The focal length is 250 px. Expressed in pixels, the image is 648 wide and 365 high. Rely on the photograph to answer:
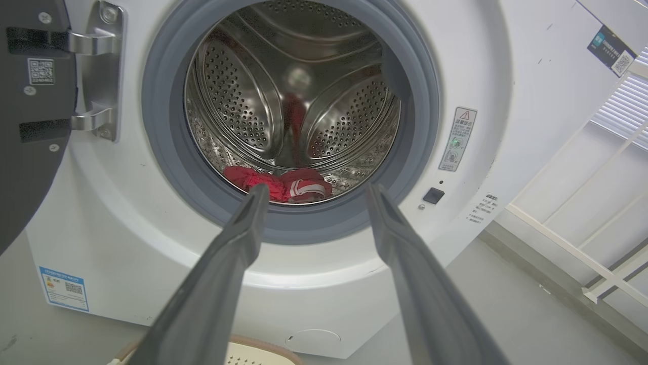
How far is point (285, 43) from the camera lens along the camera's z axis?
578 mm

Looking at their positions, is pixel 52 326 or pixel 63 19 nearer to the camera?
pixel 63 19

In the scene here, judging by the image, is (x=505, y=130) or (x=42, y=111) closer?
(x=42, y=111)

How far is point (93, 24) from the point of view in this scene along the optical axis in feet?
0.733

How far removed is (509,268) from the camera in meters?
1.330

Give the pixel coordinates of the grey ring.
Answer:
(162, 152)

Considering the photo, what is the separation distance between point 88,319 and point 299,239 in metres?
0.454

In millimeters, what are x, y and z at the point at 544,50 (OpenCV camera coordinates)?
(225, -127, 241)

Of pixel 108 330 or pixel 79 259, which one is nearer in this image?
pixel 79 259

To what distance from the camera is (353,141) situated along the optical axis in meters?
0.733

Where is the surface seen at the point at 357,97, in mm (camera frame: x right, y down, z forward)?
(94, -210, 667)

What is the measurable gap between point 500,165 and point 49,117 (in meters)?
0.479

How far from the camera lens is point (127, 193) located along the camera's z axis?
1.071 feet

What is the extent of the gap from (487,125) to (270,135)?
1.771 feet

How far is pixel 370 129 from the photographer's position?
2.358ft

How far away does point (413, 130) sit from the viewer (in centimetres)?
30.6

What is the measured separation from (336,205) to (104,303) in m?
0.441

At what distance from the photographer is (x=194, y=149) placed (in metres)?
0.380
